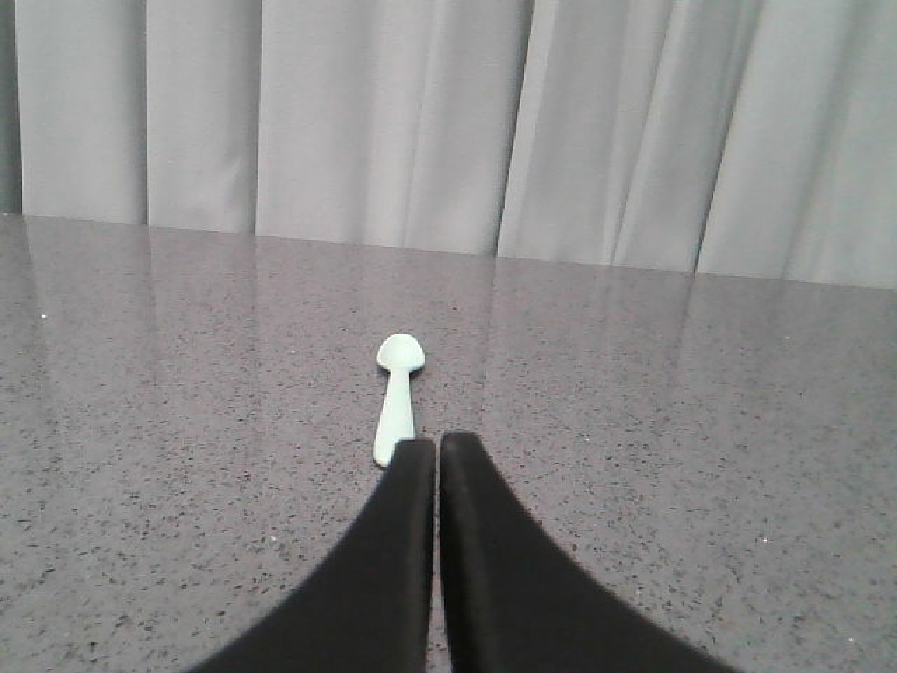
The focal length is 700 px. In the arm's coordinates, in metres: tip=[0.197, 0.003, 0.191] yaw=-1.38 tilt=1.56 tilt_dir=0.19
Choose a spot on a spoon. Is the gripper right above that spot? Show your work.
Spoon: pixel (400, 356)
Going straight down, the gripper lands: below the image
Error right in the image ≈ 0.001 m
Error up in the image ≈ 0.322 m
Image right, in the arm's axes = (cos(yaw), sin(yaw)) = (cos(-1.38), sin(-1.38)) = (0.190, -0.982)
Image up, in the arm's axes = (-sin(yaw), cos(yaw)) = (0.982, 0.190)
Move = error right × image right + error up × image up = 0.001 × (0.190, -0.982) + 0.322 × (0.982, 0.190) = (0.316, 0.060) m
Target = tip + move = (0.197, 0.003) + (0.316, 0.060) = (0.513, 0.063) m
Distance to move = √(0.316² + 0.060²) = 0.322 m
Lined up (within 0.02 m)? 0.322 ≥ 0.02, so no
